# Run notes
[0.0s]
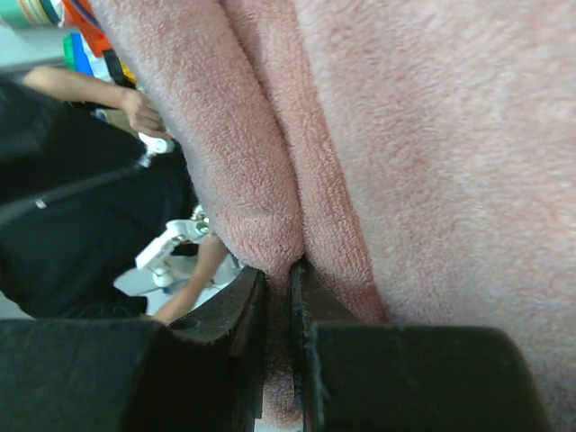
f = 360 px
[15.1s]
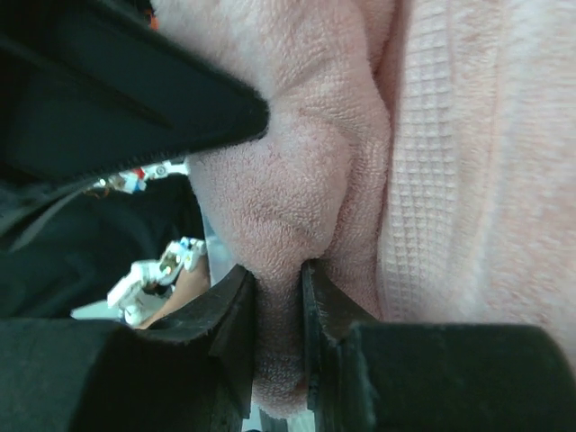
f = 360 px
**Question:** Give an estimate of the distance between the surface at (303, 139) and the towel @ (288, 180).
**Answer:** 0.5 inches.

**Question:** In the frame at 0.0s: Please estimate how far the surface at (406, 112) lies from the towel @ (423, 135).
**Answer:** 0.3 inches.

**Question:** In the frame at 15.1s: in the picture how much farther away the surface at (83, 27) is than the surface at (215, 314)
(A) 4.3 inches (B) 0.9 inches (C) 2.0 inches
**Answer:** (B) 0.9 inches

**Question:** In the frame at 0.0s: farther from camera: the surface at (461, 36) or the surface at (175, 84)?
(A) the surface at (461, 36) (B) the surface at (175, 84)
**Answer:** (B) the surface at (175, 84)

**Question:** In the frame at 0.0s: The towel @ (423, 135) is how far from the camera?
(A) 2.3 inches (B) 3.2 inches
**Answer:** (B) 3.2 inches

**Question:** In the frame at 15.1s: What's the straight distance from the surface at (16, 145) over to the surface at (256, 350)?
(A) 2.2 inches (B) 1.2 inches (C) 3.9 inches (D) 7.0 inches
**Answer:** (C) 3.9 inches

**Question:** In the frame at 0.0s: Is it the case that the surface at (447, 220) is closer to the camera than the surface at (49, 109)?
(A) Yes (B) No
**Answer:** (A) Yes

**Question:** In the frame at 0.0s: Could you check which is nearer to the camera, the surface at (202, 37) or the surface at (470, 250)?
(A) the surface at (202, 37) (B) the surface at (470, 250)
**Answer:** (B) the surface at (470, 250)

